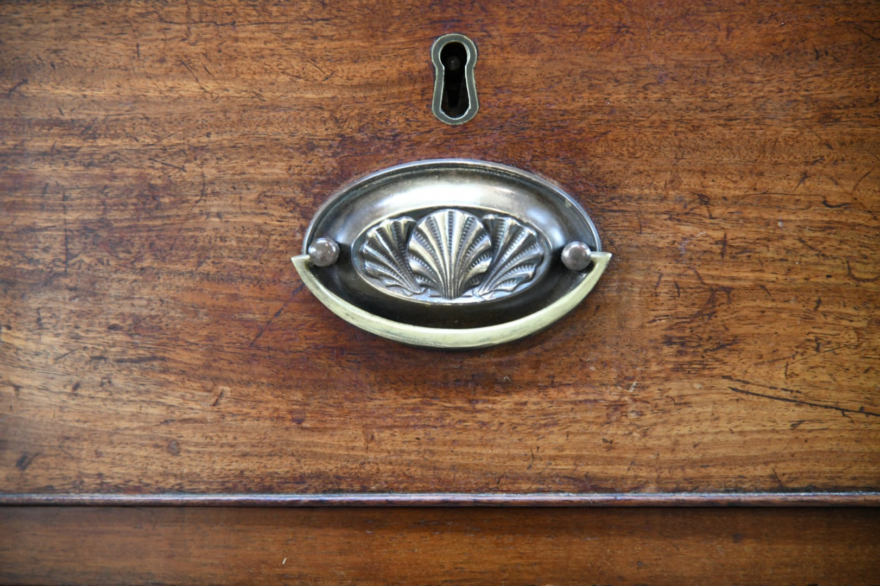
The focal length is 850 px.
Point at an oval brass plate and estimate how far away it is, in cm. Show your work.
Position in the image: (450, 254)
Edges: (292, 260), (609, 254)
Size in the image = √((609 - 292)² + (260 - 254)²) = 317 px
Real size ≈ 9.8 cm
Depth = focal length × real size / size in the image = 850 × 9.8 / 317 = 26.3 cm
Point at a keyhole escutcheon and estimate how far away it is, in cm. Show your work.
Position in the image: (454, 78)
Edges: (453, 33), (455, 123)
Size in the image = √((455 - 453)² + (123 - 33)²) = 90 px
Real size ≈ 2.8 cm
Depth = focal length × real size / size in the image = 850 × 2.8 / 90 = 26.4 cm
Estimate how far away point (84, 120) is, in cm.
27.3
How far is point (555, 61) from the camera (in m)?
0.26
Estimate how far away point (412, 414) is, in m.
0.27
